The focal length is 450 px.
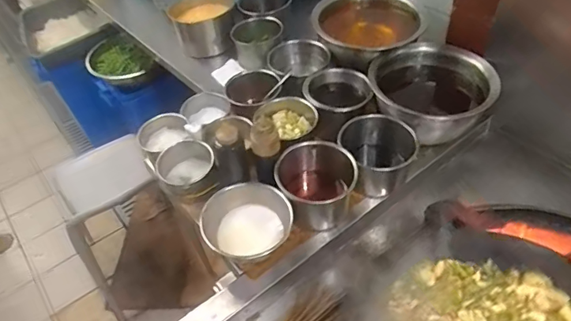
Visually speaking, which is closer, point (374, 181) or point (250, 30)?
point (374, 181)

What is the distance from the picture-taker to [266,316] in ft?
2.863

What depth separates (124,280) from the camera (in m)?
1.715

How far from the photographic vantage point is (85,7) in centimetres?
180.7

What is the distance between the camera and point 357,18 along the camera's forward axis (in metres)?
1.216

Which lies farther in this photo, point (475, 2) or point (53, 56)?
point (53, 56)

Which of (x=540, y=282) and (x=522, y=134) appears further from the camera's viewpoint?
(x=522, y=134)

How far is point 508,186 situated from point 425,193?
1.262ft

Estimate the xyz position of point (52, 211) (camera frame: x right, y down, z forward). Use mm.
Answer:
(-997, 220, 1878)

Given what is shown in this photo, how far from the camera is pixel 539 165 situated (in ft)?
4.031

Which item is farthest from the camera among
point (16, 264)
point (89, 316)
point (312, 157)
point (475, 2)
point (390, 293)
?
point (16, 264)

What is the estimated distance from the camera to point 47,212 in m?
1.884

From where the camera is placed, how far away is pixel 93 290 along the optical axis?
1.653m

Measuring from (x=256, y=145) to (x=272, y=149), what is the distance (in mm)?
34

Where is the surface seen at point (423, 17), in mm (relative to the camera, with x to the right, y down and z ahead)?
(354, -371, 1179)

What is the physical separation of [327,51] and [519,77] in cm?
45.3

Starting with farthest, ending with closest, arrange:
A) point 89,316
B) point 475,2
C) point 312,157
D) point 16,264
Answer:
1. point 16,264
2. point 89,316
3. point 475,2
4. point 312,157

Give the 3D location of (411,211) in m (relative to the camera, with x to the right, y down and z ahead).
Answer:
(0.269, 0.109, 1.000)

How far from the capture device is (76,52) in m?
1.727

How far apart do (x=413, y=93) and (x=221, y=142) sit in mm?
743

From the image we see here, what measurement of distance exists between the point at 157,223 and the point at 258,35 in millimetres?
985

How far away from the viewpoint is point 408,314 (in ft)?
2.218

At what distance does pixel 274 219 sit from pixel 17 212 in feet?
5.054
